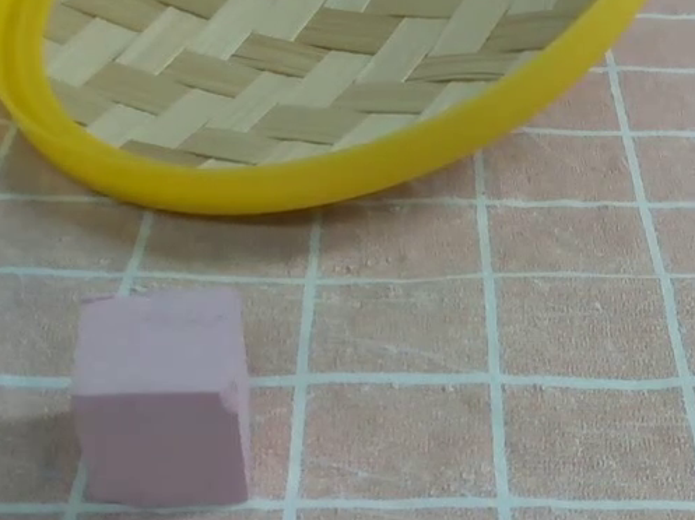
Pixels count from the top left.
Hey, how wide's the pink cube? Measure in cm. About 3.5 cm across.
